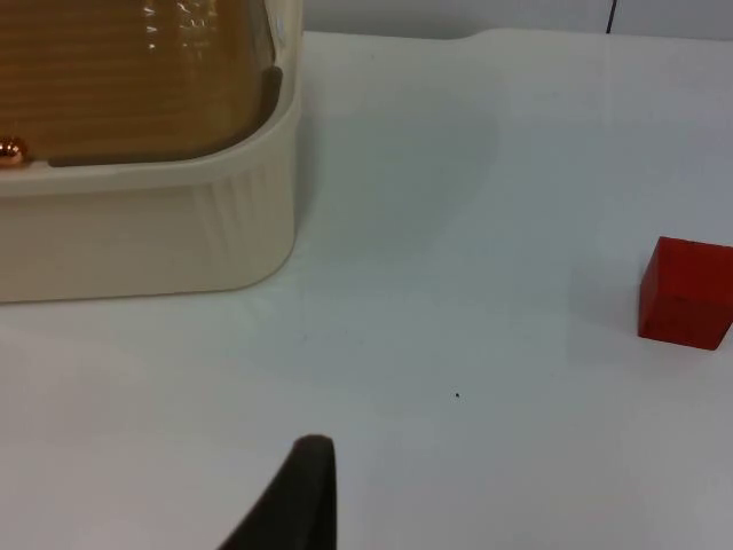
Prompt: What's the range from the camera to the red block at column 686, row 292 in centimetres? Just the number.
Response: 42.8

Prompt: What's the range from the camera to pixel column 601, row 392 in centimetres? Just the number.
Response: 44.0

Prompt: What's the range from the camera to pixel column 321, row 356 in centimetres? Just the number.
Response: 46.7

